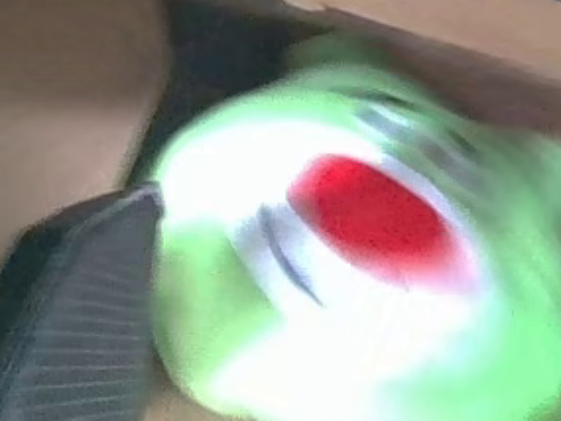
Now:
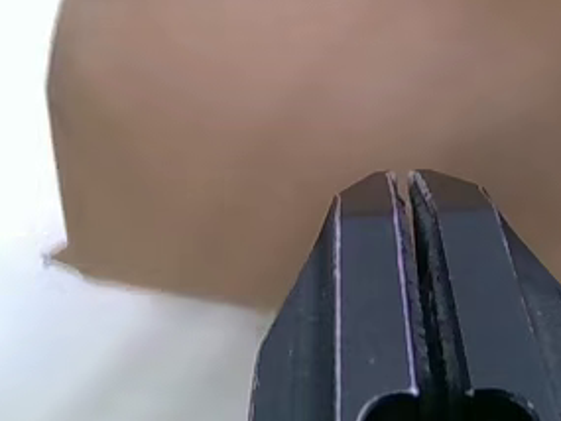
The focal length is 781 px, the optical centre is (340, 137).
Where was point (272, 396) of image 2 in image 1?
on the gripper
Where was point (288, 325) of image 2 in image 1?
on the gripper
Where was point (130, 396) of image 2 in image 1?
out of view
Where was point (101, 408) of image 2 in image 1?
out of view
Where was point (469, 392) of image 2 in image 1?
on the gripper
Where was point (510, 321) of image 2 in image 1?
on the gripper
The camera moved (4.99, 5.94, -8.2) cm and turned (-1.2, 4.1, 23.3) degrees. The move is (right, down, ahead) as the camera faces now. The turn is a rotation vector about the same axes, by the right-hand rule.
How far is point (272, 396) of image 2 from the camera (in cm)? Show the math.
Match in image 1: it moves with the camera, so can't triangulate
Estimated depth ≈ 6.3 cm
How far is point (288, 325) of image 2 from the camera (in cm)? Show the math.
Match in image 1: it moves with the camera, so can't triangulate
Estimated depth ≈ 6.9 cm
